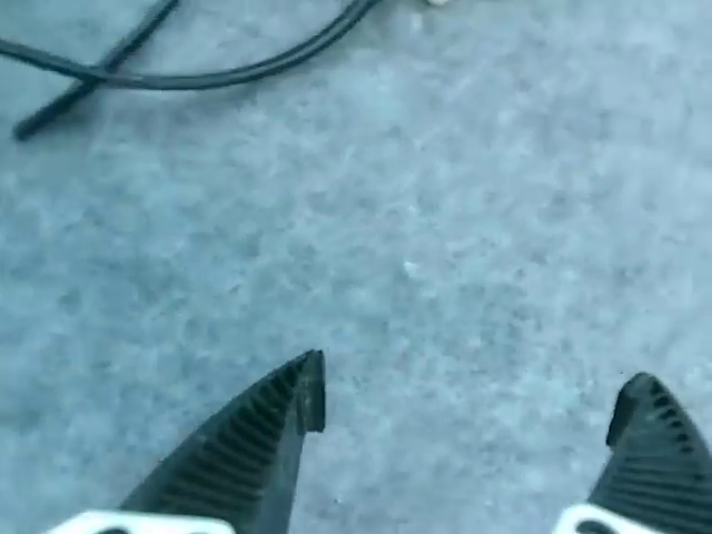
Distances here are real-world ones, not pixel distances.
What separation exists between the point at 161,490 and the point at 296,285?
2.38 inches

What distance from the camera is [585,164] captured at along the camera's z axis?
5.77 inches

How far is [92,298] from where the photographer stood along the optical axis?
0.12 metres

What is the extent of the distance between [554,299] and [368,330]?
2.12 inches

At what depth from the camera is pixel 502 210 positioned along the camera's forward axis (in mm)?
142

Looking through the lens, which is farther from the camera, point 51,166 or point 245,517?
point 51,166

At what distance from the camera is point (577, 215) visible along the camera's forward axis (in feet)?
0.48

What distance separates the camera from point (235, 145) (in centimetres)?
13.2

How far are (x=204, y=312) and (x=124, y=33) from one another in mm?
75

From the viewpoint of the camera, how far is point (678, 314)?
147 mm

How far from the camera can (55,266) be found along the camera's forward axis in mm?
123

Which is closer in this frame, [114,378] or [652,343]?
[114,378]

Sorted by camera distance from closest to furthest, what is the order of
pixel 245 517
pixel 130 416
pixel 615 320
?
pixel 245 517 < pixel 130 416 < pixel 615 320

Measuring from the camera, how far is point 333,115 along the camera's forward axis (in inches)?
5.39

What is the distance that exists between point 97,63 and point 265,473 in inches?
4.35

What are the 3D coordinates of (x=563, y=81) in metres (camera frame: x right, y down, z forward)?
(0.057, -0.055, 0.148)

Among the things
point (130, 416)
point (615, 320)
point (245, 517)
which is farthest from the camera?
point (615, 320)

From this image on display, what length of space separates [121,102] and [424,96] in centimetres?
8.0

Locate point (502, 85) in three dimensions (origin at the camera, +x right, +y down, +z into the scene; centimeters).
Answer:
(3.8, -5.3, 14.5)

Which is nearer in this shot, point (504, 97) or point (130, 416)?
point (130, 416)

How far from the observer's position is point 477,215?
0.14m

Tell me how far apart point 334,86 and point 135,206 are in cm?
6.1

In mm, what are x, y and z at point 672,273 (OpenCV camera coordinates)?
(89, 2, 148)
